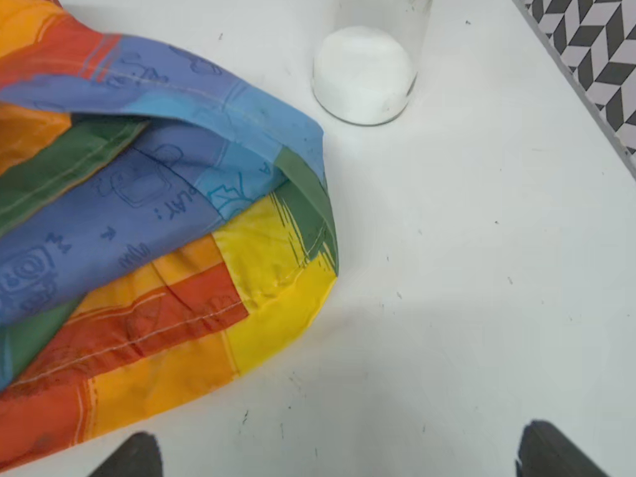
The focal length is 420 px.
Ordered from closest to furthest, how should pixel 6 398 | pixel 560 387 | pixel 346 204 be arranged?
pixel 6 398, pixel 560 387, pixel 346 204

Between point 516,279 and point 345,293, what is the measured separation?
0.096 metres

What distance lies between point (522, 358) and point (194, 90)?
0.630ft

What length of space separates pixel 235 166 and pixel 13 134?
95mm

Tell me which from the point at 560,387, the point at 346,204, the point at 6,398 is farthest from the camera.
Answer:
the point at 346,204

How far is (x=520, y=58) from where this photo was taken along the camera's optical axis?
1.177 ft

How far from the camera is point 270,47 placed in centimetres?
31.5

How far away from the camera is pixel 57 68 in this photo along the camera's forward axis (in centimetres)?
17.2

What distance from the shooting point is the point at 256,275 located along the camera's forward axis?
0.201 metres

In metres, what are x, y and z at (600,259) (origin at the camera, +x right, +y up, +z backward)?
(0.168, -0.010, -0.246)

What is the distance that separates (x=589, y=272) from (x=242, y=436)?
0.206 metres

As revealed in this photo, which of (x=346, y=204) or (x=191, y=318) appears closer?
(x=191, y=318)

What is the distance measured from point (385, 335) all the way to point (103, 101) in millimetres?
157

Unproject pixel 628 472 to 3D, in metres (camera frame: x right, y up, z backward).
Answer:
(0.136, -0.095, -0.183)

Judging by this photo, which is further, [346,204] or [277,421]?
[346,204]

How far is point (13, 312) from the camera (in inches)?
6.14

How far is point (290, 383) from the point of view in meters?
0.188

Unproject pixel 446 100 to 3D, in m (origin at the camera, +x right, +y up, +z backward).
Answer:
(0.099, 0.098, -0.311)

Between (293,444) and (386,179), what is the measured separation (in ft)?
0.496

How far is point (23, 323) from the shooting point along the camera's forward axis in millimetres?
164

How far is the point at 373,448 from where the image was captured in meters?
0.177

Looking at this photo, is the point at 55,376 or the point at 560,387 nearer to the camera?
the point at 55,376

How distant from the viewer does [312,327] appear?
202 mm
